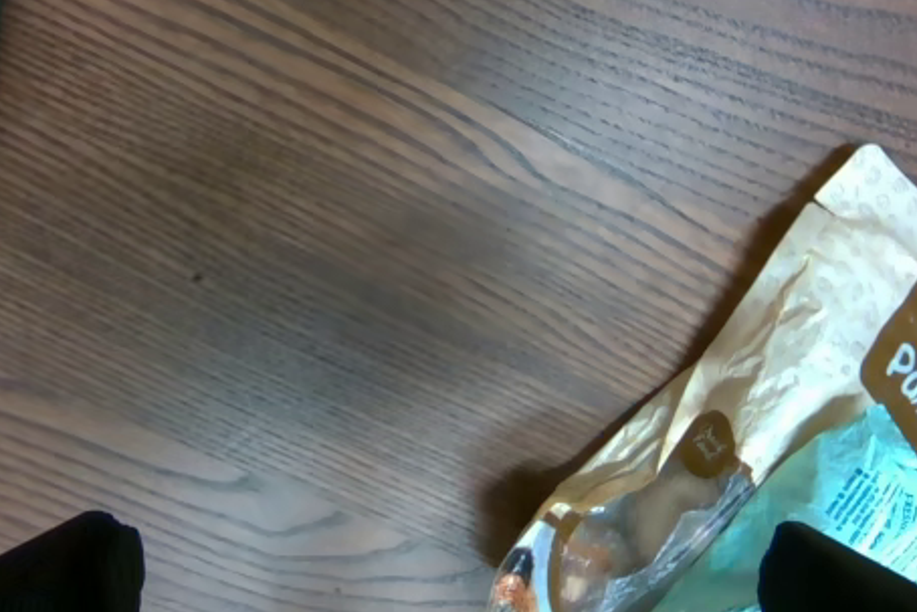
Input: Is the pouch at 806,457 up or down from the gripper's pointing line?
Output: Down
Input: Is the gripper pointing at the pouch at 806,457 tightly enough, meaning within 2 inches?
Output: No
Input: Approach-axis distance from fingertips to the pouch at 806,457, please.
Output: ~9.3 centimeters
